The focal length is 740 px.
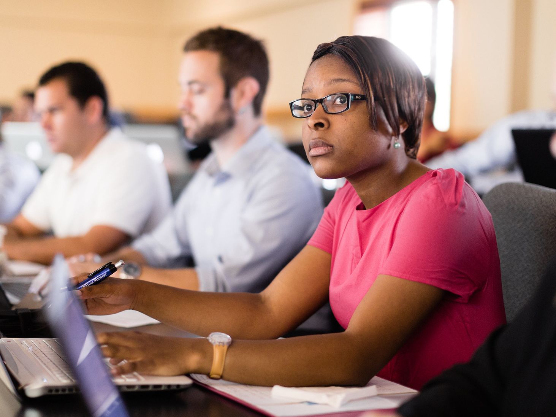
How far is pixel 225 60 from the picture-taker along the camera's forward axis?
86.4 inches

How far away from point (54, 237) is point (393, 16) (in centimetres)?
414

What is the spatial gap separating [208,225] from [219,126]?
0.98 ft

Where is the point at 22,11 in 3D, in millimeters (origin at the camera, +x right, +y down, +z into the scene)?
(-2932, -2252, 8468)

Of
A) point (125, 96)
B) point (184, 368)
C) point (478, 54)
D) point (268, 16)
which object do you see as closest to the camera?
point (184, 368)

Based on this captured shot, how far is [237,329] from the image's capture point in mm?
1345

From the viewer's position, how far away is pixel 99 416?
0.66 m

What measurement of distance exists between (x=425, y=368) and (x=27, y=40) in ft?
27.3

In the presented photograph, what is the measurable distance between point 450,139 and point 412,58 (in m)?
3.72

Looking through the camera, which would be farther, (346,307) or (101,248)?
(101,248)

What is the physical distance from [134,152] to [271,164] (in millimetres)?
798

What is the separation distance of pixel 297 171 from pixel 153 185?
778 mm

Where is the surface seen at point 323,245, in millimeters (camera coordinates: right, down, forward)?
(89, 72, 1433)

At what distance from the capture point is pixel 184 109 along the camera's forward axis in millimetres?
2267

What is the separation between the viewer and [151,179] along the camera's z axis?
2637 millimetres

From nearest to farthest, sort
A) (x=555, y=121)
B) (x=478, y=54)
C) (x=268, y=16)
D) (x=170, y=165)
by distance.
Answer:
(x=555, y=121) < (x=170, y=165) < (x=478, y=54) < (x=268, y=16)

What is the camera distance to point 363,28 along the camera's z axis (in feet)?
20.6

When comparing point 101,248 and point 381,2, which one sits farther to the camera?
point 381,2

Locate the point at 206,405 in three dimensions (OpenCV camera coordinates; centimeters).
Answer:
(-9, 24, 92)

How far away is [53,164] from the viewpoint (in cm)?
308

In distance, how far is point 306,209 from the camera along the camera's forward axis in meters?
2.01

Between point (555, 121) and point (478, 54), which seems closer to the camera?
point (555, 121)

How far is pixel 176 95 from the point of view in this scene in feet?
30.7
